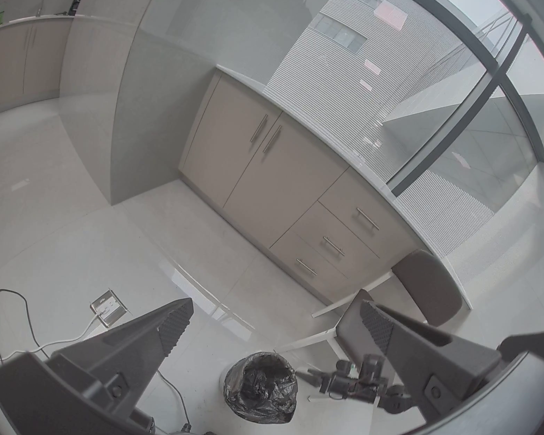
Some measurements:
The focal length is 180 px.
Which one is closer up, point (x=391, y=155) or point (x=340, y=148)?
(A) point (x=340, y=148) (B) point (x=391, y=155)
=> A
Measure how far point (x=391, y=155) and point (x=404, y=274) are from each other.
(A) 147 centimeters (B) 78 centimeters
=> B
I wonder if point (x=338, y=275) is further away from the camera than point (x=135, y=133).
(A) Yes (B) No
=> A
Point (x=338, y=275) to point (x=135, y=133), how far?
(A) 125 centimeters (B) 71 centimeters
=> A
What depth would a depth sensor at the camera report for point (x=227, y=241)?
(A) 110 centimeters (B) 58 centimeters
=> A
How far off is point (x=407, y=220) from whoever took this picture?
(A) 138 centimeters (B) 70 centimeters
=> B
